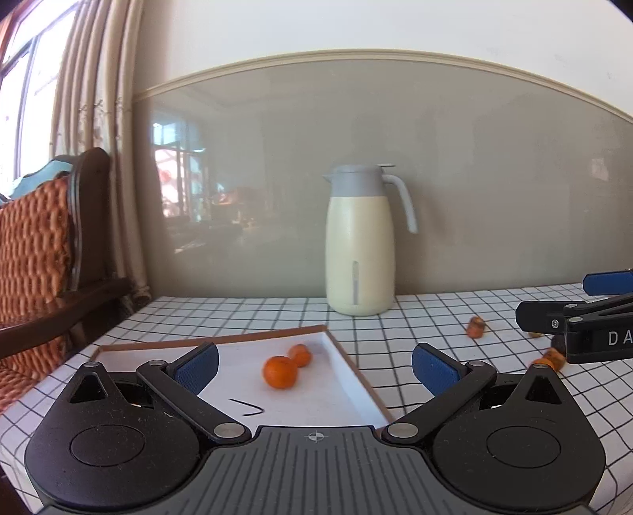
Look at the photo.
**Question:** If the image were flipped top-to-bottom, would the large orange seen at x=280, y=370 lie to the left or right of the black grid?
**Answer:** left

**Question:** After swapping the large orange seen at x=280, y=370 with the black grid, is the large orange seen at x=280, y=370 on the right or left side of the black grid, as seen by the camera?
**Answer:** right

